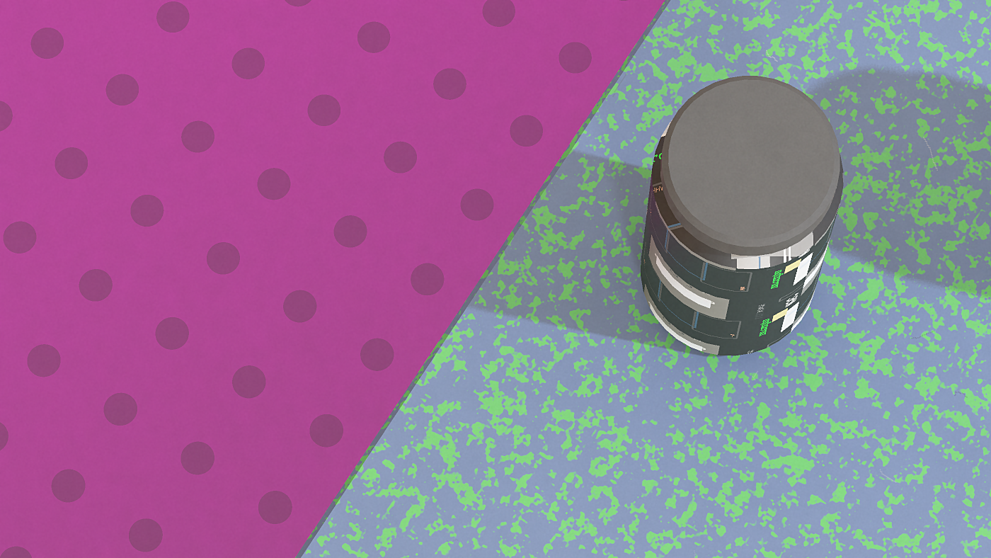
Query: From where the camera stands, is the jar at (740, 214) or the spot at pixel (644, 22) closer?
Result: the jar at (740, 214)
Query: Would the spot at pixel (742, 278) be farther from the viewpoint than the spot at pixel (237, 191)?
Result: no
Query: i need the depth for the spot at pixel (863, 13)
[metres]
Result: 1.44 metres
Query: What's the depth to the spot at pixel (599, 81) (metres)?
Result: 2.07 metres
